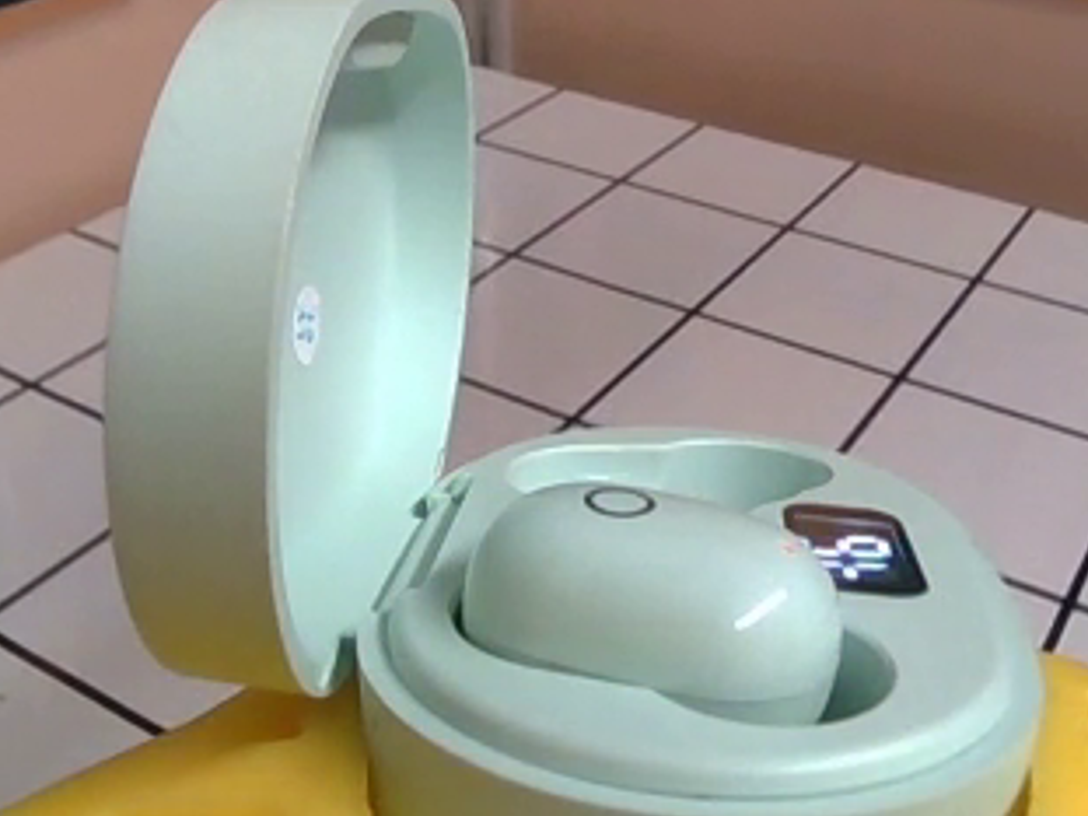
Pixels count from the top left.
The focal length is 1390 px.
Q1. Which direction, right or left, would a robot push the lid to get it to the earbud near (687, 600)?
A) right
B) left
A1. A

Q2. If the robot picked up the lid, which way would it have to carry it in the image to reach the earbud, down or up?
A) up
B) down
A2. B

